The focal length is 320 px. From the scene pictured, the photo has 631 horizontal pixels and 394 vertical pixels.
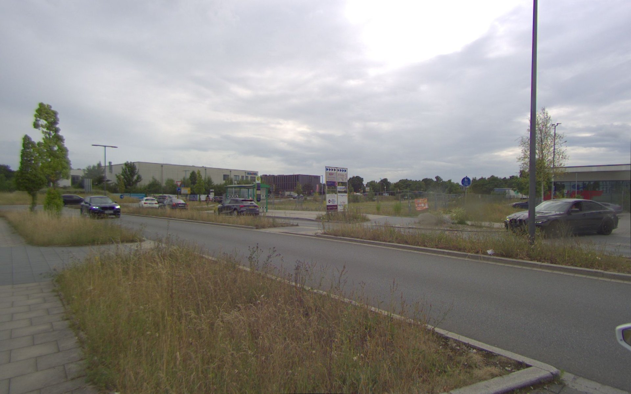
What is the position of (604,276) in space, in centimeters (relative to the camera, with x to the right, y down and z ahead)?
(526, 136, 595)

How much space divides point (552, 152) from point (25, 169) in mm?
35889

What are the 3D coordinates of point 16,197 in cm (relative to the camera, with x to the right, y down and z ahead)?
(-4027, -23, 4323)

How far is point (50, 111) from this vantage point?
1613 centimetres

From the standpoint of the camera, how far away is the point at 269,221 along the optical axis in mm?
15852

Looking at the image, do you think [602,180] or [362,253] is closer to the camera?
[362,253]

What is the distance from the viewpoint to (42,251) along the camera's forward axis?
8.67 metres

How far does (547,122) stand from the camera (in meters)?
20.0

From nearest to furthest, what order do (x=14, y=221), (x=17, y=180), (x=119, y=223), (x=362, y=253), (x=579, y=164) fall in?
(x=362, y=253) < (x=119, y=223) < (x=14, y=221) < (x=17, y=180) < (x=579, y=164)

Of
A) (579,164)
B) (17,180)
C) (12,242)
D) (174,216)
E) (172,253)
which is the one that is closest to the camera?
(172,253)

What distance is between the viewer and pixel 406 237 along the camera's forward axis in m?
9.62

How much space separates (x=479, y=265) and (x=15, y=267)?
985 centimetres

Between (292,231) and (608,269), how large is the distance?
9.25 metres

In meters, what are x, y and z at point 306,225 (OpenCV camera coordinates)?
(-0.54, 1.17, 14.94)

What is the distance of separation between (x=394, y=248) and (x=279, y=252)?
3.20m

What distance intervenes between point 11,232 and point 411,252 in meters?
15.2

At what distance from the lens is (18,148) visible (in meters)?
23.5

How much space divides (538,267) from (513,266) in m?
0.50

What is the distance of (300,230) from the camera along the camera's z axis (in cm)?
1254

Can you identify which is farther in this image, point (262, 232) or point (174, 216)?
point (174, 216)

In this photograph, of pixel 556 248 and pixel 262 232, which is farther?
pixel 262 232

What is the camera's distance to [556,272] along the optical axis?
6.21m

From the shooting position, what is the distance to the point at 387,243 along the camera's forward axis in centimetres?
957
